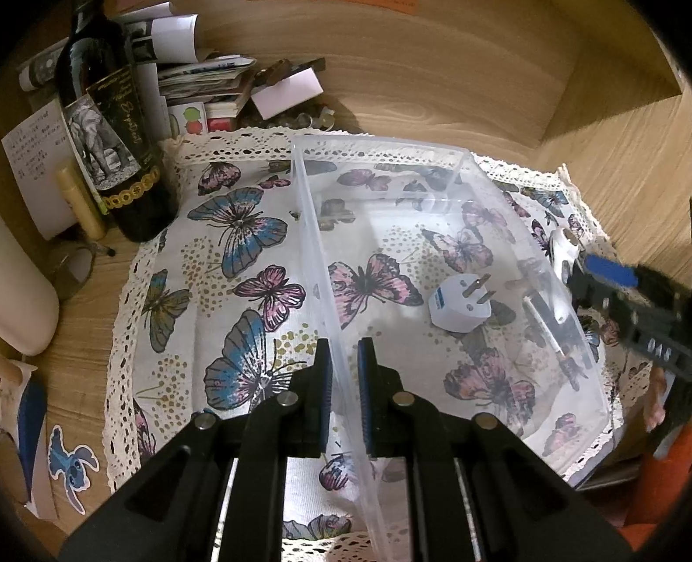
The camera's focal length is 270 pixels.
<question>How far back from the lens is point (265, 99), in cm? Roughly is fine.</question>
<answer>22 cm</answer>
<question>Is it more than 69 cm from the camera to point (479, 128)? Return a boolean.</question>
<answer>false</answer>
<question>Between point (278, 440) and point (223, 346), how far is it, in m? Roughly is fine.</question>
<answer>0.12 m</answer>
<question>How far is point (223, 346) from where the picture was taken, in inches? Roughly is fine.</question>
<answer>6 in</answer>
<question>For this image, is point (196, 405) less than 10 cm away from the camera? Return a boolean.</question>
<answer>false</answer>
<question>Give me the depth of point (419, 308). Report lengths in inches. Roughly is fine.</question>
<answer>8 in</answer>
